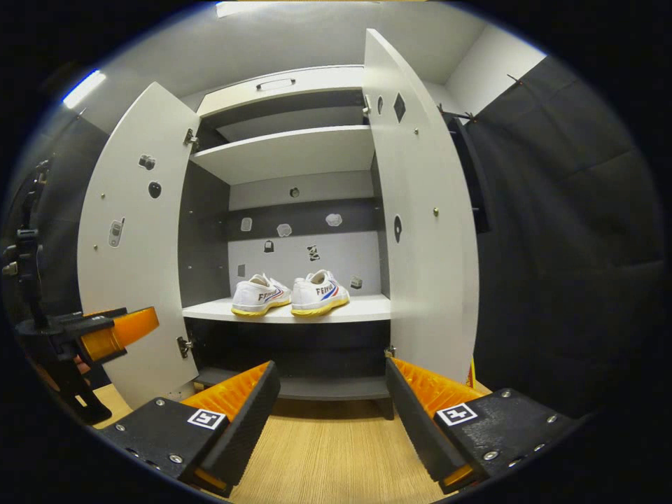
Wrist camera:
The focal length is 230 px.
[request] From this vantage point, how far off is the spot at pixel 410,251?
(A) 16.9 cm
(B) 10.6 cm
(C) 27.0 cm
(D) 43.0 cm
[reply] C
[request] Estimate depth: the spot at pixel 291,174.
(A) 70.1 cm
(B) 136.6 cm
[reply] A
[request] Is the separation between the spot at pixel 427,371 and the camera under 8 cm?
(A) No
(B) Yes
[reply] A
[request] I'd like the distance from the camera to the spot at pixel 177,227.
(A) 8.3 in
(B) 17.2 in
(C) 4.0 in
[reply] B
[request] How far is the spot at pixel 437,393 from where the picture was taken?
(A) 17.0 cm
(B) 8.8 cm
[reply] B
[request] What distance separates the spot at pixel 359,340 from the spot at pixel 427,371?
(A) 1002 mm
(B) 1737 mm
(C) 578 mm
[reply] C
